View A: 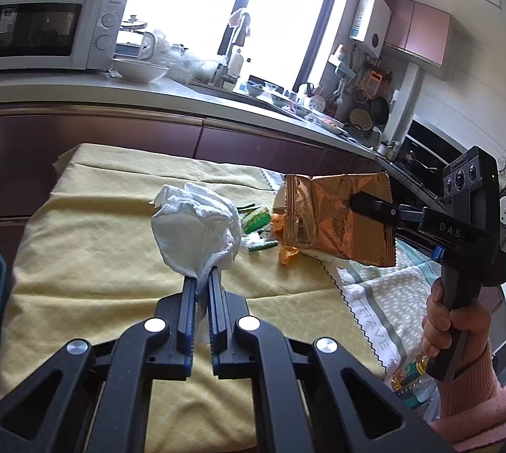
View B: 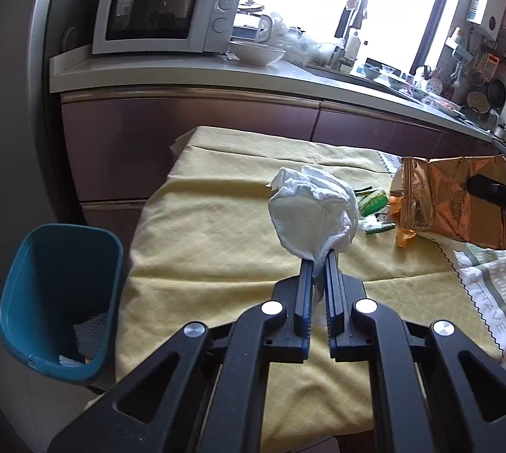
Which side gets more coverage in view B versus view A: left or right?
left
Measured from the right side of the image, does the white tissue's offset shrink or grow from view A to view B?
shrink
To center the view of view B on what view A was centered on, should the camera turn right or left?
right
